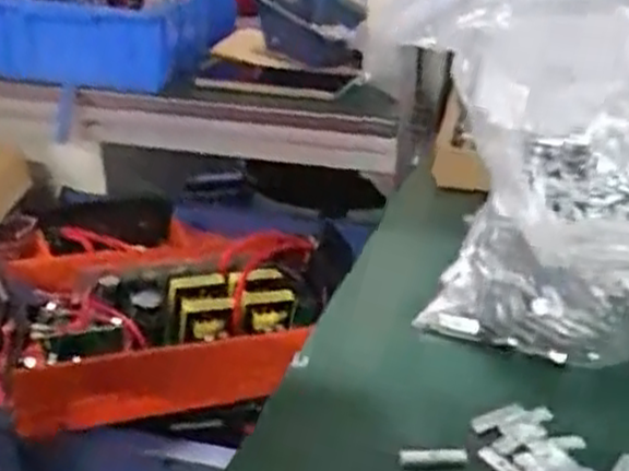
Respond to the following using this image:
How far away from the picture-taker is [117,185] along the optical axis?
96.1cm

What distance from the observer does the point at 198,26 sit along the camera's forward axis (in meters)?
0.913

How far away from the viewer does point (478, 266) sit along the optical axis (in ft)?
1.513

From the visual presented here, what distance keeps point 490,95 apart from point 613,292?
22.4cm

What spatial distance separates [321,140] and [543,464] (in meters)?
0.524

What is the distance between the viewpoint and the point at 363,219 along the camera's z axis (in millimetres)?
836

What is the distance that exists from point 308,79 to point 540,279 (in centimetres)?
49.8

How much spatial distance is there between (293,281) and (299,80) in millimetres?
252

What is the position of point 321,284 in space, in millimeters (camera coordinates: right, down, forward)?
(6, 41, 697)

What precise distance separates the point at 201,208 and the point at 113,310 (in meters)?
0.304

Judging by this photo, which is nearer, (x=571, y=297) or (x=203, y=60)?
(x=571, y=297)

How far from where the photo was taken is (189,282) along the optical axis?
2.221ft

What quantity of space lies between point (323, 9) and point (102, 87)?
29.3 cm

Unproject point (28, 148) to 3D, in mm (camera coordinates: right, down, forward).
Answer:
(-307, -93, 939)

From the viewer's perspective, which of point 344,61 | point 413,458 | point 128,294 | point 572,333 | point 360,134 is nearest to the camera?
point 413,458

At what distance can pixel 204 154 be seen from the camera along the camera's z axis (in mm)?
894

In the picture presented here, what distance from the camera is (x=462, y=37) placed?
49.8 centimetres

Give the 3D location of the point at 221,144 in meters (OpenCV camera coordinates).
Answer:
(-0.094, -0.092, 0.870)

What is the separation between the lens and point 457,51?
1.725 feet

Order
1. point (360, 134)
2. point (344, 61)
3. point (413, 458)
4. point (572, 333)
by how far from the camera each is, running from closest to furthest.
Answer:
point (413, 458) → point (572, 333) → point (360, 134) → point (344, 61)

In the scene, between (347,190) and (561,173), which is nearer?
(561,173)

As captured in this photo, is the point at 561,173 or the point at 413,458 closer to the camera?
the point at 413,458

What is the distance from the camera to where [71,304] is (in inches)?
25.42
